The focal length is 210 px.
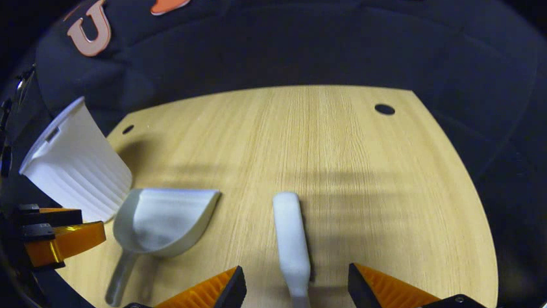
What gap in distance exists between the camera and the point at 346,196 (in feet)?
0.948

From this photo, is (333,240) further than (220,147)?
No

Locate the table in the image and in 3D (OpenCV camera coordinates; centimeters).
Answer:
(327, 138), at (9.7, -3.5, 38.1)

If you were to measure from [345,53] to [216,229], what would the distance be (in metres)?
0.478

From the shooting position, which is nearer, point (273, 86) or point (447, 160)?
point (447, 160)

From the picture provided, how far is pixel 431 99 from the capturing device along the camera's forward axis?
18.40 inches

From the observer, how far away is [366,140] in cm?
36.6

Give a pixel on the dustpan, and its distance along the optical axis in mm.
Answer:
(162, 225), 286 mm

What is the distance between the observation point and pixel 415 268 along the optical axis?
0.187 m

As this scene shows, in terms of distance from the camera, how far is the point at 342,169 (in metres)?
0.326

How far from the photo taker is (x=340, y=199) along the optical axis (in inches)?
11.30

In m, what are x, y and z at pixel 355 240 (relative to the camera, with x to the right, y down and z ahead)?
(0.105, 0.120, 0.234)

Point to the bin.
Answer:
[77, 168]

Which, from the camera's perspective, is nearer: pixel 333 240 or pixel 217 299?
pixel 217 299

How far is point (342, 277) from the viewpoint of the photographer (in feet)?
0.659

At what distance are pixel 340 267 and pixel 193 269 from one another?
0.635 feet

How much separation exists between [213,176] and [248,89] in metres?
0.318

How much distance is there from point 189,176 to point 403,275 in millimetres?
377

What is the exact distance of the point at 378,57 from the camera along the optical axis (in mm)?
410

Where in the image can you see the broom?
(294,248)

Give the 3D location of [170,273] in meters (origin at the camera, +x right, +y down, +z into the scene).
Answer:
(-0.149, 0.179, 0.228)
